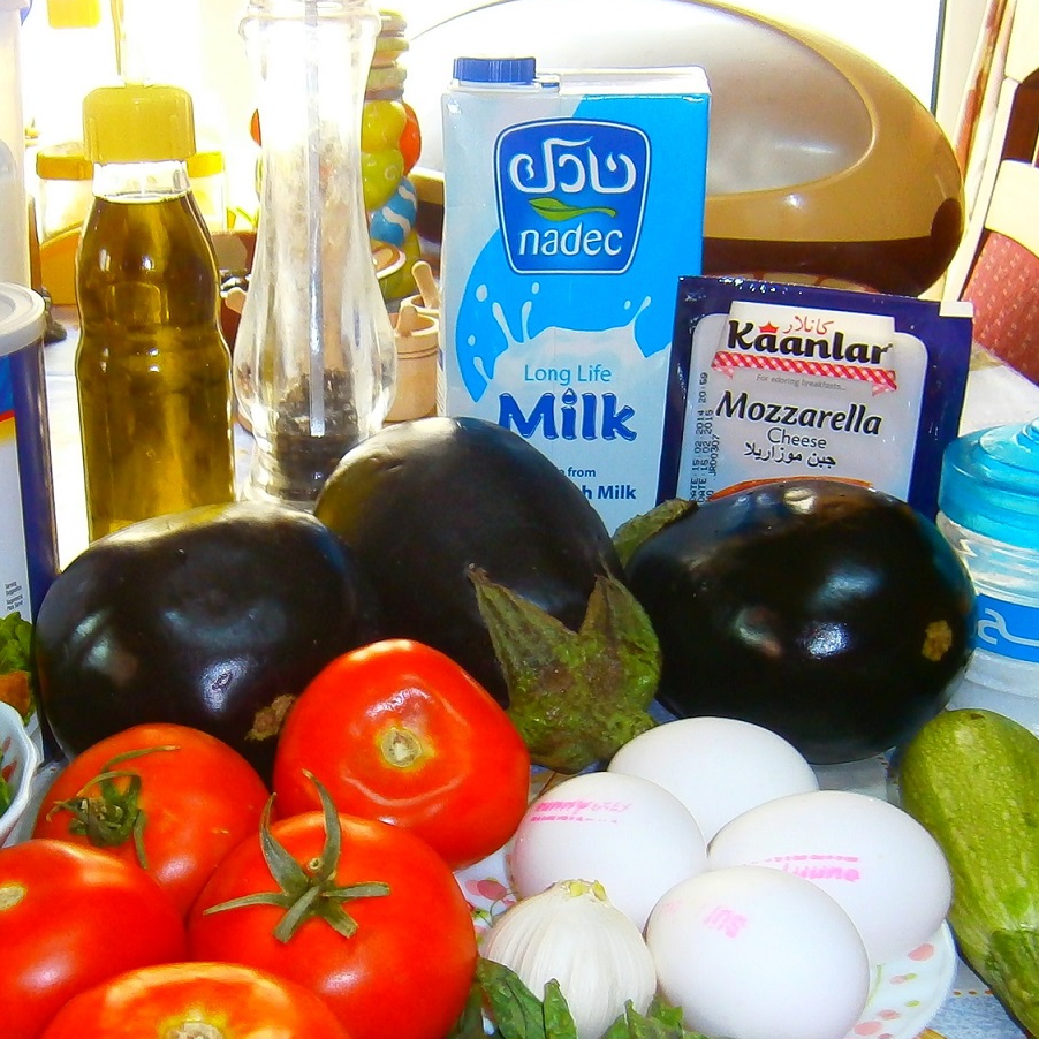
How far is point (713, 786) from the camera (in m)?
0.467
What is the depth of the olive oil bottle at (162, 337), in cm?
65.1
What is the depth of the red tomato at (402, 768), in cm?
51.9
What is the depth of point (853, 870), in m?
0.406
